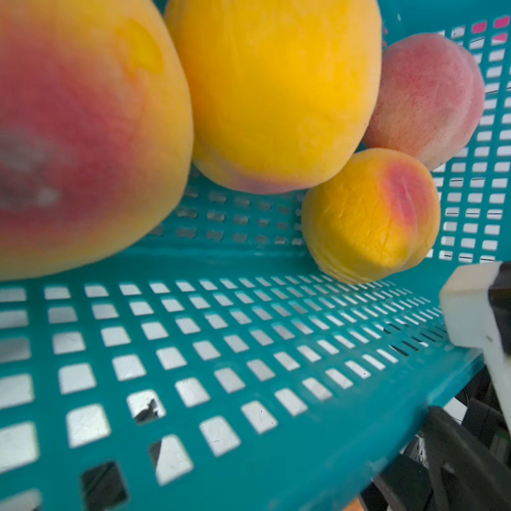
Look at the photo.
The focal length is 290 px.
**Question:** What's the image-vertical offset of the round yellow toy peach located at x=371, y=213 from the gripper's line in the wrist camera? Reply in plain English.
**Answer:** To bring the jaws onto the round yellow toy peach located at x=371, y=213 vertically in the wrist view, the gripper should travel 4.2 cm up.

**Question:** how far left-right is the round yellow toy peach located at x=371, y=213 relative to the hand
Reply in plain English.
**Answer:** Laterally, the round yellow toy peach located at x=371, y=213 lies away from the gripper tips by 4.4 cm right.

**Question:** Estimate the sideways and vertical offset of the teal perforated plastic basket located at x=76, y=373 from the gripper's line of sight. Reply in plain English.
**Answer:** The horizontal and vertical correction to target the teal perforated plastic basket is 5.1 cm left and 3.1 cm up.

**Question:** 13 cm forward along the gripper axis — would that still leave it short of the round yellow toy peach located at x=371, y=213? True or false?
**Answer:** False

